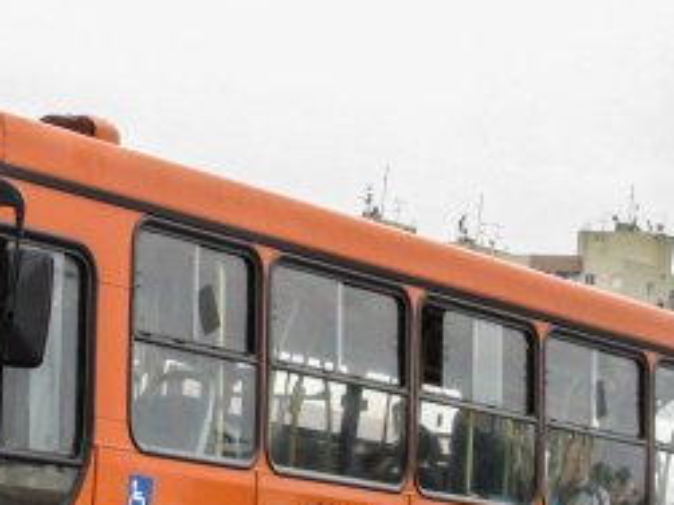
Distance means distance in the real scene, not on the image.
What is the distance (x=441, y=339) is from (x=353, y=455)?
1.18 meters

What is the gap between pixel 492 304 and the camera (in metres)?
15.4

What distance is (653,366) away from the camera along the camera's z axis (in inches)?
677

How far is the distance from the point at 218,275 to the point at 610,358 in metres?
4.39

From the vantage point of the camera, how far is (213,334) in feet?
42.2

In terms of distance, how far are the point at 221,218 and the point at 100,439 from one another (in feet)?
5.14

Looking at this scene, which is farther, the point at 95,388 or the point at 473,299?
the point at 473,299

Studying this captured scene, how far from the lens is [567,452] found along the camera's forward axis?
52.8ft

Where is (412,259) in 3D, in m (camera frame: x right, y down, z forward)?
(0.40, 0.04, 14.67)

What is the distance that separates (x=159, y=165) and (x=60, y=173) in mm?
827

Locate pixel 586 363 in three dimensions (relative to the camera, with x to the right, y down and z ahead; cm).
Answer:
(150, 67, 1646)

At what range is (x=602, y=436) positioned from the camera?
54.2 feet

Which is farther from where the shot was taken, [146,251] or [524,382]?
[524,382]

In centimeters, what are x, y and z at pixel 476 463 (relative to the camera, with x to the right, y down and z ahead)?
(77, 117, 1514)

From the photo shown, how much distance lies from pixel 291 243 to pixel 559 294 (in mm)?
3178

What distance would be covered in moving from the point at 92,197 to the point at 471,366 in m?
3.67

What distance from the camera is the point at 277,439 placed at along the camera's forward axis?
43.5ft

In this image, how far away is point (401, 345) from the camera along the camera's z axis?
1445 centimetres

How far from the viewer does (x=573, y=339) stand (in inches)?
643

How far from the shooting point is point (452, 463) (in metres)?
14.9

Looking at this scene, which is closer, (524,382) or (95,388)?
(95,388)
